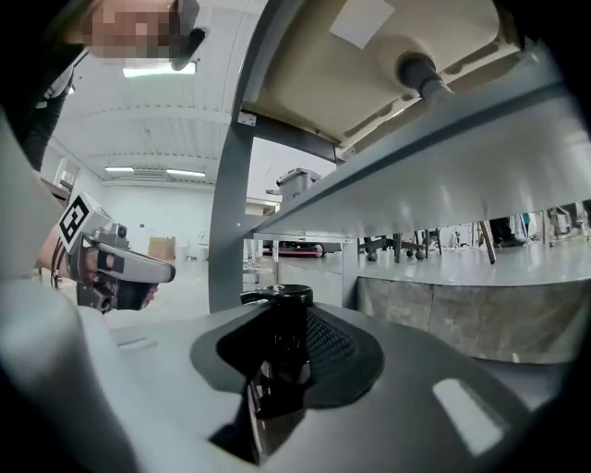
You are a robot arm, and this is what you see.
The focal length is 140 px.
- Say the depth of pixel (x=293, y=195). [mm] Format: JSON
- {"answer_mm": 1575}
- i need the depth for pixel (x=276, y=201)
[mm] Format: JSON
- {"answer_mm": 1024}
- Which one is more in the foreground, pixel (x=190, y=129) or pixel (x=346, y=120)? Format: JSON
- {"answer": "pixel (x=346, y=120)"}
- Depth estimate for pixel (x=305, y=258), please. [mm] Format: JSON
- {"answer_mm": 1339}
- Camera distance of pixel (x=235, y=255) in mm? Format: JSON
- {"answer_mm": 253}
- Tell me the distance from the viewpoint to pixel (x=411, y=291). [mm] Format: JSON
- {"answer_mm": 250}
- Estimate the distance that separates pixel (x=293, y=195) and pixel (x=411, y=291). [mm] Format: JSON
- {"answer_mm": 1467}
